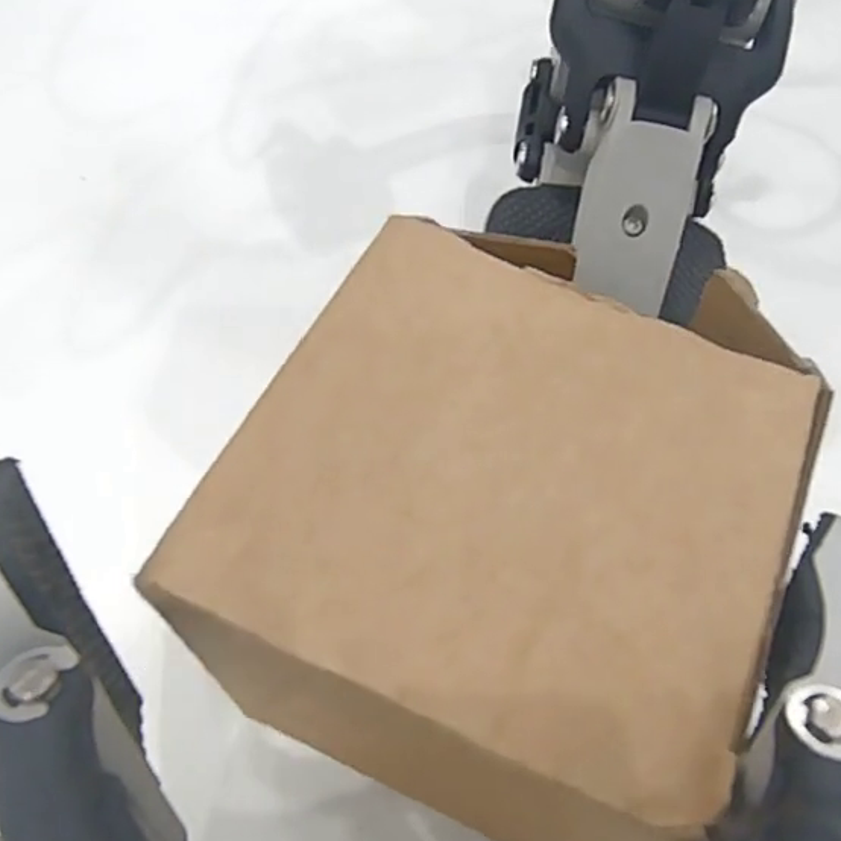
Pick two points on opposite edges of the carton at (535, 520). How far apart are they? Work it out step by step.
Physical size ≈ 8.7 cm
Edges: (268, 387), (767, 636)
Apparent size = √((767 - 268)² + (636 - 387)²) = 558 px
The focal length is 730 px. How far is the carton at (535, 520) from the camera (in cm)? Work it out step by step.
Distance from the camera = focal length × physical size / apparent size = 730 × 8.7 / 558 = 11.4 cm
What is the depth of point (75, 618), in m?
0.096
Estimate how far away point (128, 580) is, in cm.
17.8
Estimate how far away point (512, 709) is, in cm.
9.8
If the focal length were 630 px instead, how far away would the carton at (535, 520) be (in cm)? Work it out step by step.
Distance from the camera = focal length × physical size / apparent size = 630 × 8.7 / 558 = 9.8 cm
